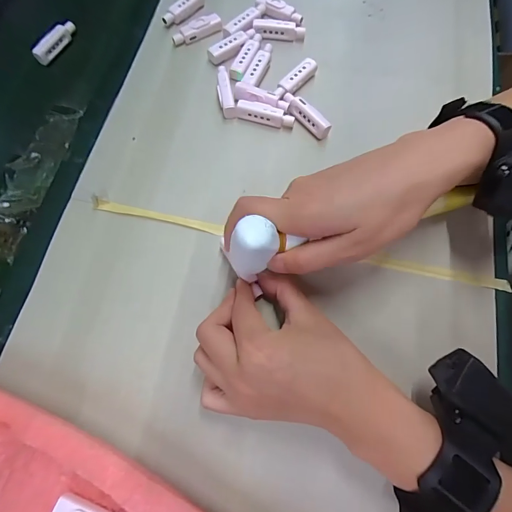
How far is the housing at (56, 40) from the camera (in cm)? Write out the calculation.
Edge pixels: (36, 59), (73, 23)
True span: about 5.8 cm
Span in pixels = sqrt((73 - 36)^2 + (59 - 23)^2) = 52 px
Focal length: about 340 px
Depth = focal length * true span / span in pixels = 340 * 5.8 / 52 = 37.9 cm
